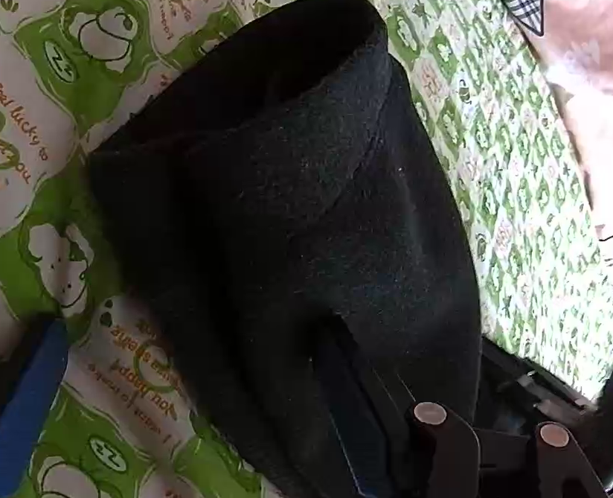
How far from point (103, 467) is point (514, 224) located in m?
0.424

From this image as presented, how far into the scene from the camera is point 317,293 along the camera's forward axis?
0.124m

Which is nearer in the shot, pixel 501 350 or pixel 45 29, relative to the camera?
pixel 45 29

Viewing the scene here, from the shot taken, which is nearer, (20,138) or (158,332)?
(20,138)

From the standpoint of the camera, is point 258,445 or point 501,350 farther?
point 501,350

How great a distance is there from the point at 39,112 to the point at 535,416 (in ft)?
0.882

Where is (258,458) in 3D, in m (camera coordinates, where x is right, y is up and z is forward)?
(-0.012, -0.067, 0.136)

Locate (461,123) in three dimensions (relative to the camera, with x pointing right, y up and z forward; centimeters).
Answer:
(13.3, 9.8, 35.6)

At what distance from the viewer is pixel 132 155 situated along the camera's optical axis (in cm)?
10.3

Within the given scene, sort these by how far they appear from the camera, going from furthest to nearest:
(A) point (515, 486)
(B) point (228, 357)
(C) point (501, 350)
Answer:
(C) point (501, 350)
(B) point (228, 357)
(A) point (515, 486)

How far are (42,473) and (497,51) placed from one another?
1.815 ft

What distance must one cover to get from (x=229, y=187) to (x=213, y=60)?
6.0 centimetres

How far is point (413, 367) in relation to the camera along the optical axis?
158 millimetres

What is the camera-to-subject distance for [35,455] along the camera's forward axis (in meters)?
0.091

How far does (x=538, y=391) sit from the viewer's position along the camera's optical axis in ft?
0.789

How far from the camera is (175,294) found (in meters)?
0.117

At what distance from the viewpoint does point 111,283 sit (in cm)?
11.7

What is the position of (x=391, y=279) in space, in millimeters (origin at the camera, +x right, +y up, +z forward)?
(27, -10, 143)

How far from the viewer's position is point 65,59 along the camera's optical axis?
0.355 ft

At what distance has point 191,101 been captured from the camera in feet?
0.433

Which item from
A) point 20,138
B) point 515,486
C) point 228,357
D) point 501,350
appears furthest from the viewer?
point 501,350

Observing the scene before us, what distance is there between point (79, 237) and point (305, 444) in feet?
0.299
